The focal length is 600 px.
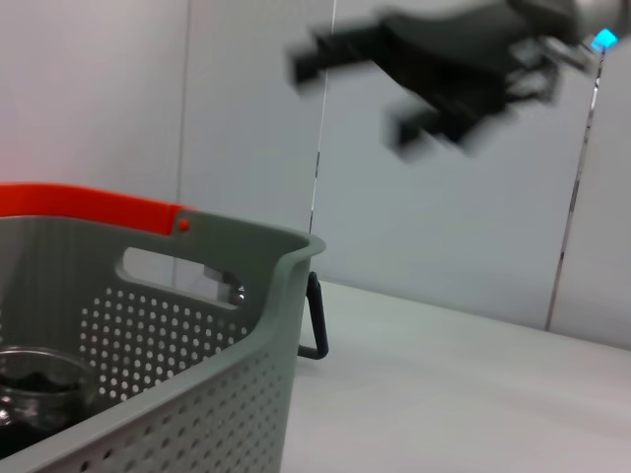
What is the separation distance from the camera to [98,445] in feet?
0.68

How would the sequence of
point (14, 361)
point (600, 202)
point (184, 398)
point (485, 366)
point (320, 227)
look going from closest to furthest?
1. point (184, 398)
2. point (14, 361)
3. point (485, 366)
4. point (600, 202)
5. point (320, 227)

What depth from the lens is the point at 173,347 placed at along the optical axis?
0.44 meters

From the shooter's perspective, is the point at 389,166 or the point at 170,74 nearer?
the point at 170,74

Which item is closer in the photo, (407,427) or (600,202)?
(407,427)

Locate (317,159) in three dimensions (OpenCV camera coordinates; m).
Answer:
(0.014, -0.130, 0.969)

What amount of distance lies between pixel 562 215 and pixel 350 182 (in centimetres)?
31.4

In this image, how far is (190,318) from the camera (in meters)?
0.43

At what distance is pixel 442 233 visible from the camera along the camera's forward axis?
0.92 meters

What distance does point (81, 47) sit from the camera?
1.604 ft

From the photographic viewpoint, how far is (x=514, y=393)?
642mm

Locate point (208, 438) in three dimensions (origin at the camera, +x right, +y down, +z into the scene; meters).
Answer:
(-0.046, 0.091, 0.277)

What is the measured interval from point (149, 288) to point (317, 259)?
22.51 inches

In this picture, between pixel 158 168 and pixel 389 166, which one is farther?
pixel 389 166

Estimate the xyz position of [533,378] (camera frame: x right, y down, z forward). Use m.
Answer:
(0.255, 0.158, 0.688)

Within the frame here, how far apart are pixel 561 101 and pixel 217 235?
61.1 cm

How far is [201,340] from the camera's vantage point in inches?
16.87

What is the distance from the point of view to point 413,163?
0.92 meters

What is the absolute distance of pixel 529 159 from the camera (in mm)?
854

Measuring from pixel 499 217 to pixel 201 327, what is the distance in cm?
58.2

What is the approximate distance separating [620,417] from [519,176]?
36.8 centimetres

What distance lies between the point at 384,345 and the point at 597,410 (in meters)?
0.24

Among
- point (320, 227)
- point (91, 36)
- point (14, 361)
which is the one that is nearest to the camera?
point (14, 361)
